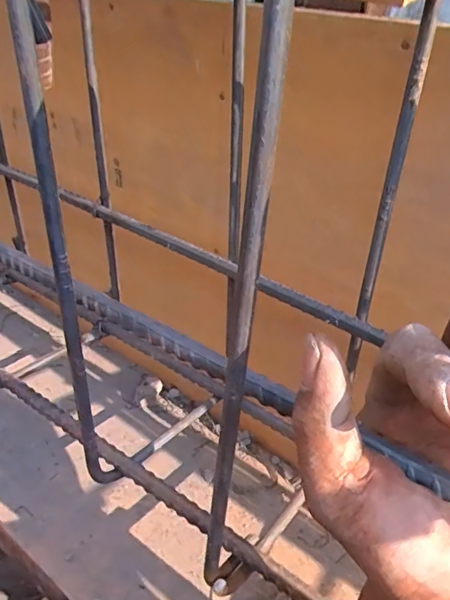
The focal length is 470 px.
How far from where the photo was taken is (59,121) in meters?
0.505

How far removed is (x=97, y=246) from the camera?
0.619 metres

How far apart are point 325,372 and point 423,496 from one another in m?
0.056

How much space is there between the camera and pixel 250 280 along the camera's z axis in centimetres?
17.0

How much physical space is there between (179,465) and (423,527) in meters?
0.349

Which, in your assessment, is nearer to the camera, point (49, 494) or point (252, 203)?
point (252, 203)

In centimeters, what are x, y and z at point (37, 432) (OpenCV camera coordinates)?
(-18.8, 13.3, 50.2)

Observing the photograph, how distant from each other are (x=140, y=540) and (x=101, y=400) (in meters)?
0.172

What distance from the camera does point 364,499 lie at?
6.32 inches

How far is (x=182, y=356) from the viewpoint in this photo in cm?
23.5

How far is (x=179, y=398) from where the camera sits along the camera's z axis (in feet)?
1.806

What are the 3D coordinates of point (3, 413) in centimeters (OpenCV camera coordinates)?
(-22.8, 11.7, 52.0)

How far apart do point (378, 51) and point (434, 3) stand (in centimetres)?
5.8

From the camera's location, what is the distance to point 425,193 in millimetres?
280

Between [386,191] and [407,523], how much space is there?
181 millimetres

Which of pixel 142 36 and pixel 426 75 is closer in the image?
pixel 426 75

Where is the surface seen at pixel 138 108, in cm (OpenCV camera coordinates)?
(-7.6, -17.4, 42.8)

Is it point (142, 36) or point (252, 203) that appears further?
point (142, 36)

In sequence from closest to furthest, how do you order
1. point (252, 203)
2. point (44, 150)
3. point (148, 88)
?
point (252, 203) < point (44, 150) < point (148, 88)

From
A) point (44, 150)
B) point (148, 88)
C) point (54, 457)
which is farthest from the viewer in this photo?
point (54, 457)

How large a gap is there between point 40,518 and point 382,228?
0.371 metres

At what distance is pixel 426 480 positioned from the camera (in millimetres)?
172

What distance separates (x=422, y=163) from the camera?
0.889 ft
